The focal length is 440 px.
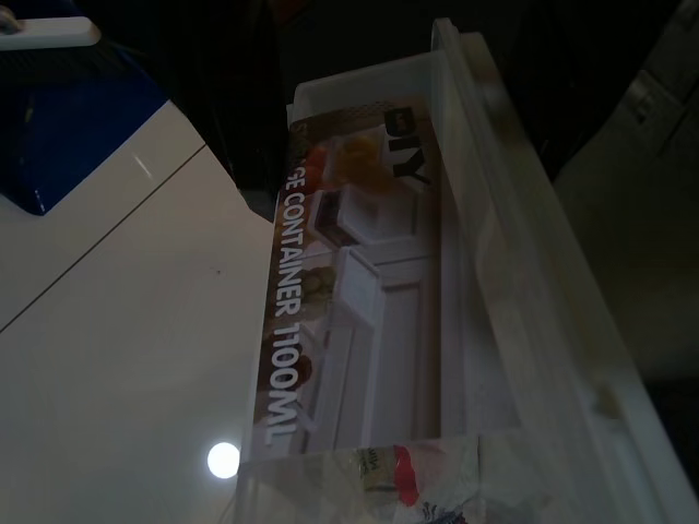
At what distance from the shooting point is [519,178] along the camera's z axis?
0.071m

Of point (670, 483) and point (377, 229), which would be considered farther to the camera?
point (377, 229)

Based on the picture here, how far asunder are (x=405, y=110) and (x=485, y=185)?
3.5 centimetres

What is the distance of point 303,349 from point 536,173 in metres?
0.048

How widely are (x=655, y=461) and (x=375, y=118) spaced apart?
8.0cm

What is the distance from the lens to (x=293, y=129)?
98 millimetres

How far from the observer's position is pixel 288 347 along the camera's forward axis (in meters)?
0.072

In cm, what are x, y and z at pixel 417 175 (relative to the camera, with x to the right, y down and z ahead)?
(1.4, -1.7, 9.0)

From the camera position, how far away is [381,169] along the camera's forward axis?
3.57 inches

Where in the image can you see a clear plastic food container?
(437, 285)

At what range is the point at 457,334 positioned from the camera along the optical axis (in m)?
0.076

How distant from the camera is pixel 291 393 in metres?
0.069

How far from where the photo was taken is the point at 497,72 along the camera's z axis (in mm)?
87

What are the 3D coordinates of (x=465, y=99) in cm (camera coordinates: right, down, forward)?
(2.2, -2.9, 8.3)

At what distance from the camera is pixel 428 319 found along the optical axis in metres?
0.077
